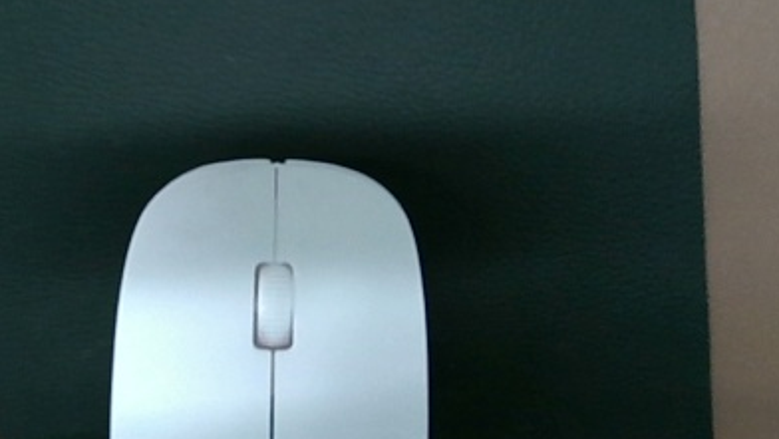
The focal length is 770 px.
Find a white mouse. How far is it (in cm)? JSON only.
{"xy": [271, 370], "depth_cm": 13.5}
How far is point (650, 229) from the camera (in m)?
0.165
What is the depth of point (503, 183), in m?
0.163
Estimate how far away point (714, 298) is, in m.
0.168
